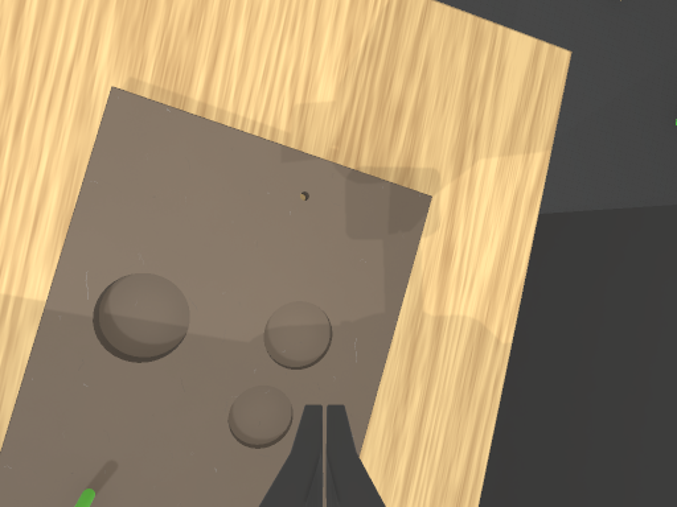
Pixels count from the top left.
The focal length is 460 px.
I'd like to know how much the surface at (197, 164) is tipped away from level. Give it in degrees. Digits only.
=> 0
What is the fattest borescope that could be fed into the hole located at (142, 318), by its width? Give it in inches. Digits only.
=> 1.5
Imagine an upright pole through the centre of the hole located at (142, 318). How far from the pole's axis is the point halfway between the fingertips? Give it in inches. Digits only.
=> 2.4
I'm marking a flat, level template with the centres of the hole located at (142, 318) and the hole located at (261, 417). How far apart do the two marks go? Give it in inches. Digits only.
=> 2.7
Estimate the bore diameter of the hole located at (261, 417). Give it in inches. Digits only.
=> 1.2
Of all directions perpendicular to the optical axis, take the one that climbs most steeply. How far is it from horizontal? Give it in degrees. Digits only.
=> 14
